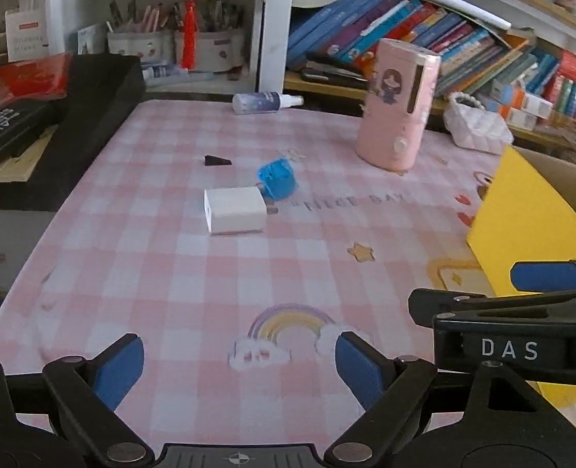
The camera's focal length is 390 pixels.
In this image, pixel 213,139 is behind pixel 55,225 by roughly 181 millimetres.
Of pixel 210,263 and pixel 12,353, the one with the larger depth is pixel 210,263.
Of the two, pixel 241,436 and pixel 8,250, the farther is pixel 8,250.
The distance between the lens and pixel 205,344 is 254 millimetres.
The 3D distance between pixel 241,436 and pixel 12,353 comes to 170 millimetres.
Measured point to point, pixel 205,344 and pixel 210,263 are 83 millimetres apart.
